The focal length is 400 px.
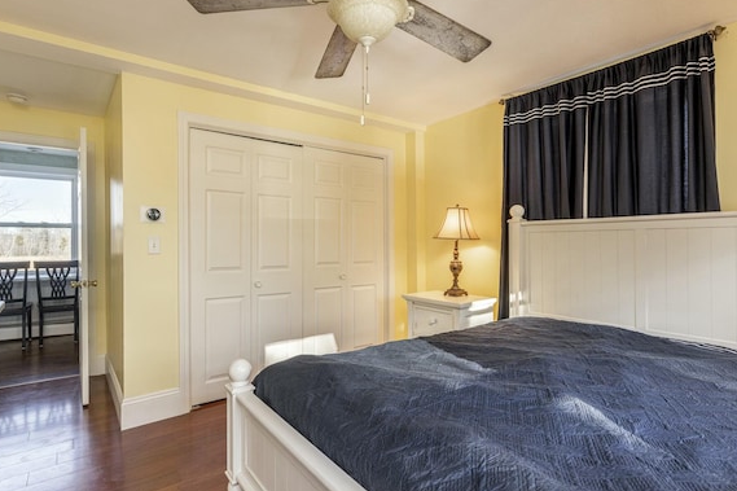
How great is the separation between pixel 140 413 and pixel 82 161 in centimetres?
176

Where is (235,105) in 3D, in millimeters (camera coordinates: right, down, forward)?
(-977, -1018, 2912)

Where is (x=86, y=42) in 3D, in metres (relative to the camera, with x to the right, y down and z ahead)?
(-1.58, -1.13, 2.20)

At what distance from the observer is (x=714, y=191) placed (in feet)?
6.91

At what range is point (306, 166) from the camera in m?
3.29

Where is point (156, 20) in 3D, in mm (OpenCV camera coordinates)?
(-1082, -1143, 2026)

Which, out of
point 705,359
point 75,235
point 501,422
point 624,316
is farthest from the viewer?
point 75,235

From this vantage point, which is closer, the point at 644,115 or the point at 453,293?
the point at 644,115

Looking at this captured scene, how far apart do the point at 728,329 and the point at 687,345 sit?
0.36m

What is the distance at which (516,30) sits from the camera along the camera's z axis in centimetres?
218

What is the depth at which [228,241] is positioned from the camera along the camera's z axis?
2894 millimetres

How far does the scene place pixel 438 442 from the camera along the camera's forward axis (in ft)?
2.95

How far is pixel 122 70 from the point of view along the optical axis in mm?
2452

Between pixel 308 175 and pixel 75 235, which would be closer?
pixel 308 175

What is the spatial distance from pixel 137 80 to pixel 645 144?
3.06 m

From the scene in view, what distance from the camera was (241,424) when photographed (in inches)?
63.8

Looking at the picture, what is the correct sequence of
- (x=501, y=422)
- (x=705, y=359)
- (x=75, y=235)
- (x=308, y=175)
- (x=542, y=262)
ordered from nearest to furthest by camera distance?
1. (x=501, y=422)
2. (x=705, y=359)
3. (x=542, y=262)
4. (x=308, y=175)
5. (x=75, y=235)

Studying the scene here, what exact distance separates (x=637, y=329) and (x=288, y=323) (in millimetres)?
2323

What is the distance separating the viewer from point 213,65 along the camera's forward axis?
8.33ft

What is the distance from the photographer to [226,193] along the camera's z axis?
113 inches

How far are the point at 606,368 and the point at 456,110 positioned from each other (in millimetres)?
2529

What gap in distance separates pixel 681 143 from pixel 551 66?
882mm

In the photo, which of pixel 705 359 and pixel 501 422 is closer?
pixel 501 422
